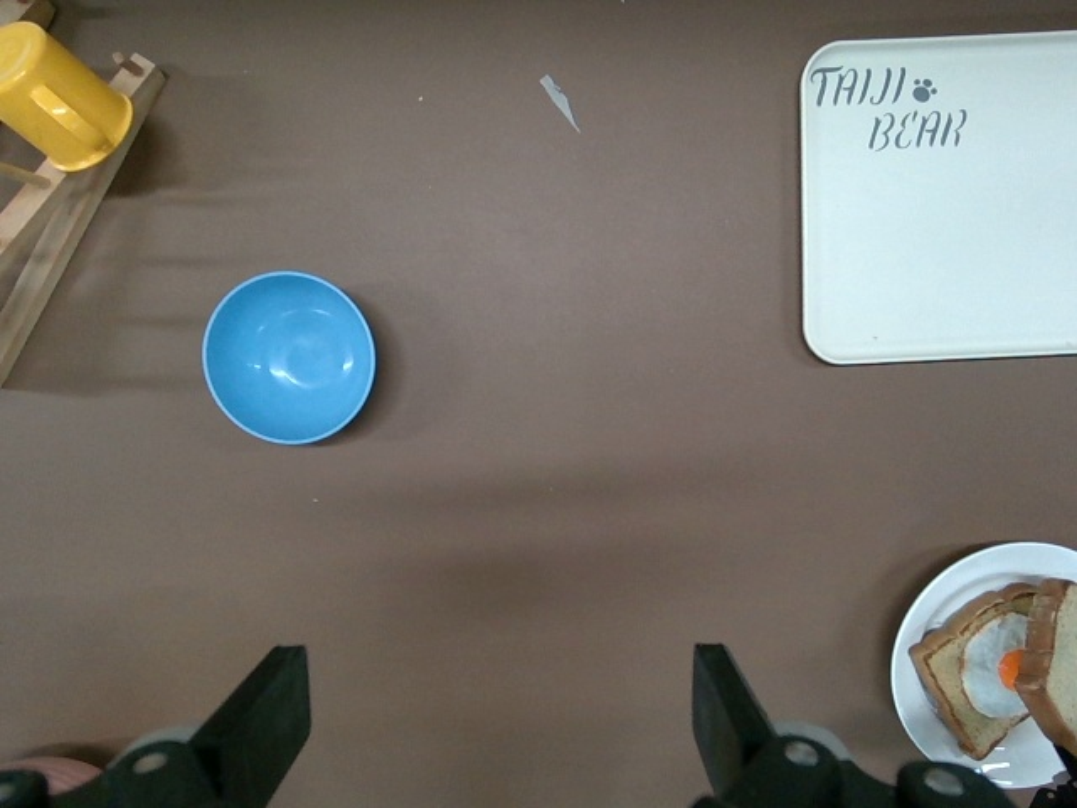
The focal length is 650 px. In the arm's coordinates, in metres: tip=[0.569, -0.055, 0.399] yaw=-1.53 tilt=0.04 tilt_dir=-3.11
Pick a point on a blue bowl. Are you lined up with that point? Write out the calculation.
Blue bowl: at (290, 344)
Going straight down, the gripper lands at: (532, 424)
Error right in the picture ≈ -0.199 m
Error up in the picture ≈ 0.074 m
Picture right, in the arm's axes = (cos(yaw), sin(yaw)) = (cos(-1.53), sin(-1.53)) = (0.041, -0.999)
Picture up, in the arm's axes = (-sin(yaw), cos(yaw)) = (0.999, 0.041)
Move = error right · picture right + error up · picture up = -0.199 · (0.041, -0.999) + 0.074 · (0.999, 0.041) = (0.066, 0.202) m
Target = tip + move = (0.569, -0.055) + (0.066, 0.202) = (0.635, 0.147) m
Distance to move = √(0.066² + 0.202²) = 0.213 m
Lined up (within 0.02 m)? 0.213 ≥ 0.02, so no
